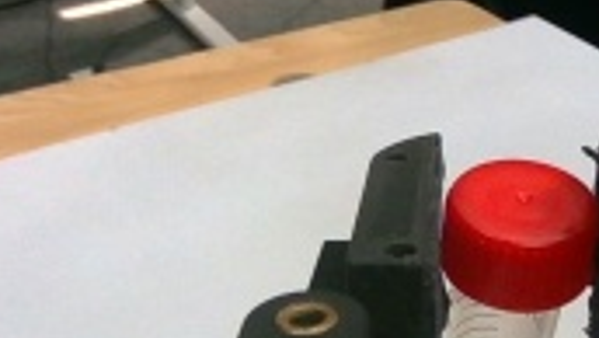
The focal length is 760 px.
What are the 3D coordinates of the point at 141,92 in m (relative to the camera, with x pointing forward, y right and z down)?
(0.561, -0.107, -0.053)

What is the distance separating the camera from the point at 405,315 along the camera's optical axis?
2.92 inches

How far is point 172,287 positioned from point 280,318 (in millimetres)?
320

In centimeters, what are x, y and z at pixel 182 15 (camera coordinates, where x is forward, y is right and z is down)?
(192.7, -27.1, -37.2)

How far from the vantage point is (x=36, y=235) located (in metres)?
0.41

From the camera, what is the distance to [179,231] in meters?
0.41

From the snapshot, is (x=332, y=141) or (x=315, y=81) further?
(x=315, y=81)

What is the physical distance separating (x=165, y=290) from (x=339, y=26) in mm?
360

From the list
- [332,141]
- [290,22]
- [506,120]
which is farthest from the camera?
[290,22]

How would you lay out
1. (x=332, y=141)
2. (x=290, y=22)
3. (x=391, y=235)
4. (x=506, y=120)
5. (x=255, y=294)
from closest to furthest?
1. (x=391, y=235)
2. (x=255, y=294)
3. (x=332, y=141)
4. (x=506, y=120)
5. (x=290, y=22)

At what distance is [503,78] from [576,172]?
0.409ft

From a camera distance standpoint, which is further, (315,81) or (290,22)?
(290,22)

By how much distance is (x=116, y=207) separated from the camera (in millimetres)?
429

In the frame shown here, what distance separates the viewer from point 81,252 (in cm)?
40.0

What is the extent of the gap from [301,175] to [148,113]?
0.13 metres

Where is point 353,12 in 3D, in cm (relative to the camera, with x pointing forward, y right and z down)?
(209.5, 15.3, -43.1)

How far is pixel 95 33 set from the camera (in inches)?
74.13

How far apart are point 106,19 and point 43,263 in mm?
1633

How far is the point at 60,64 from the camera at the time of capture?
1757 millimetres

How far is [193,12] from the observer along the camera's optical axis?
1.94 meters

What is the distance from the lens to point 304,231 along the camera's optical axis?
1.380 ft

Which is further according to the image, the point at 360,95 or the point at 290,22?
the point at 290,22
